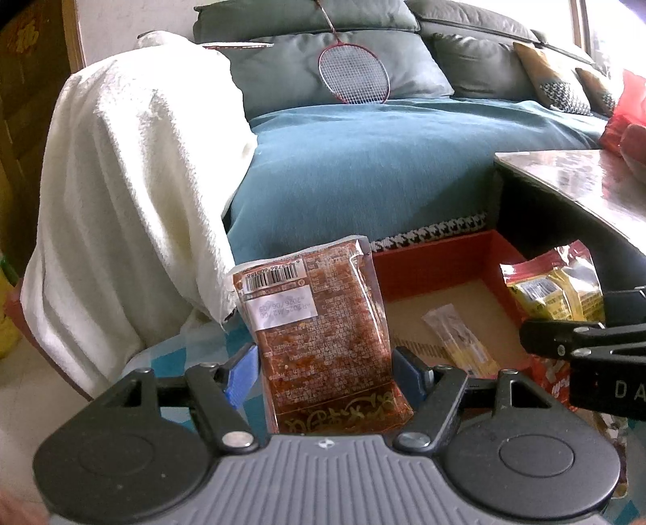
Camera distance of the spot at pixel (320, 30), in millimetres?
Estimated at 683 millimetres.
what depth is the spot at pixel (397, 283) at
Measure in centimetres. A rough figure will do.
About 35 centimetres from the camera.
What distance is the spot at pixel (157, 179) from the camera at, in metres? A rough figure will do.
Roughly 0.23 metres.
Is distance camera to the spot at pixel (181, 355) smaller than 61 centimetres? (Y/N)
Y
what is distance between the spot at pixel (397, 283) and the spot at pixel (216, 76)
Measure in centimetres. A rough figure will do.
Looks like 42 centimetres.
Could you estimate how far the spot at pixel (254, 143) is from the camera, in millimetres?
Close to 447 millimetres.
